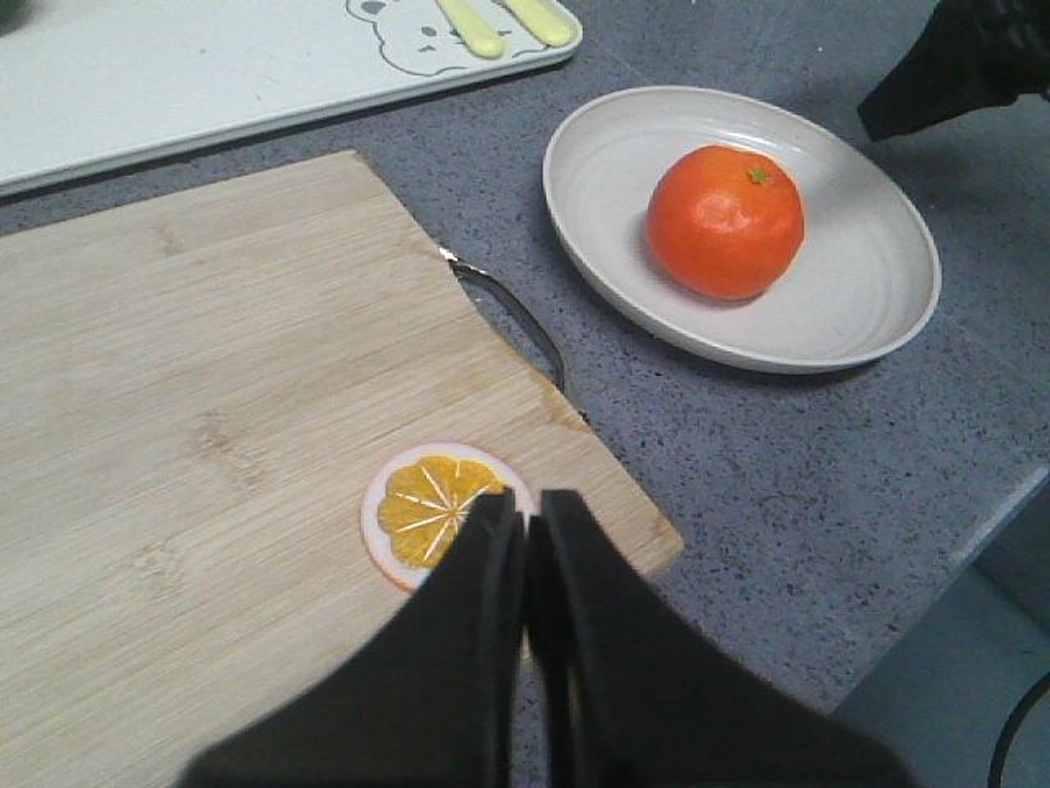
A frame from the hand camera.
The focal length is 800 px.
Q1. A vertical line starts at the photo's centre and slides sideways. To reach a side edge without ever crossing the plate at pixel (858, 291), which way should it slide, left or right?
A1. left

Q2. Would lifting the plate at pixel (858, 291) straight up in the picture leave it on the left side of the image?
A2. no

